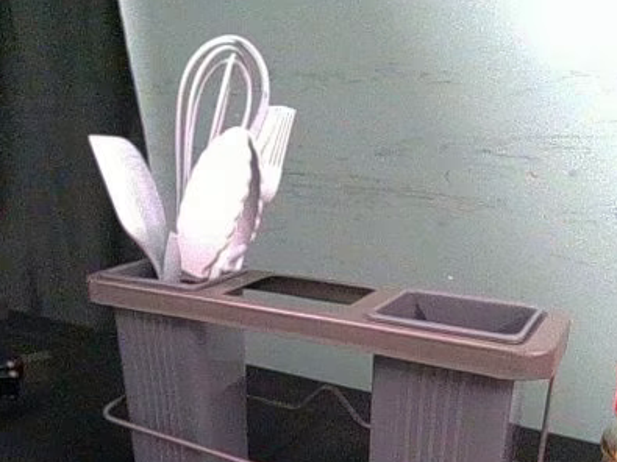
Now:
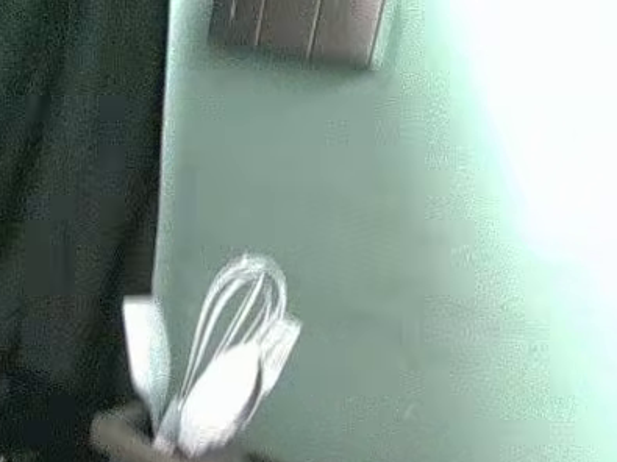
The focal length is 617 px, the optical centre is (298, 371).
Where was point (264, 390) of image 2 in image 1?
[266, 191]
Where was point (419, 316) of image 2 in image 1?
[441, 169]
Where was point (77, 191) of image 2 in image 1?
[56, 129]
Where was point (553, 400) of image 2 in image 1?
[609, 221]
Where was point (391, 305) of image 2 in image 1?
[408, 166]
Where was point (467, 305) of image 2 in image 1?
[492, 141]
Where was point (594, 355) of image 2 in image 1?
out of view
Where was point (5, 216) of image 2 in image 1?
out of view
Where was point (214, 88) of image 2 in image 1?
out of view
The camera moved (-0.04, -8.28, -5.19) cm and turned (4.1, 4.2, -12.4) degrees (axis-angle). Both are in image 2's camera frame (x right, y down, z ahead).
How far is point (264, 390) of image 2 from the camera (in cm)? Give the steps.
In image 1: (266, 191)
Lens distortion: small
Without the rotation = (266, 191) rotated by (-4.1, -4.2, 12.4) degrees = (256, 230)
Parallax in y = 230 - 390 = -160 px
Pixels from centre = 230 - 371 = -141 px
Depth = (focal length × move down - pixels from centre × move ahead) / parallax = (617 × (-8.28) - (-141) × (-5.19)) / (-160) = (-5108.76 - 731.79) / (-160) = -5840.55 / (-160) = 36.5 cm
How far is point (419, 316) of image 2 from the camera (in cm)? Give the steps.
In image 1: (441, 169)
Lens distortion: small
Without the rotation = (441, 169) rotated by (-4.1, -4.2, 12.4) degrees = (426, 248)
Parallax in y = 248 - 316 = -68 px
Pixels from centre = 248 - 371 = -123 px
Depth = (focal length × move down - pixels from centre × move ahead) / parallax = (617 × (-8.28) - (-123) × (-5.19)) / (-68) = (-5108.76 - 638.37) / (-68) = -5747.13 / (-68) = 84.5 cm
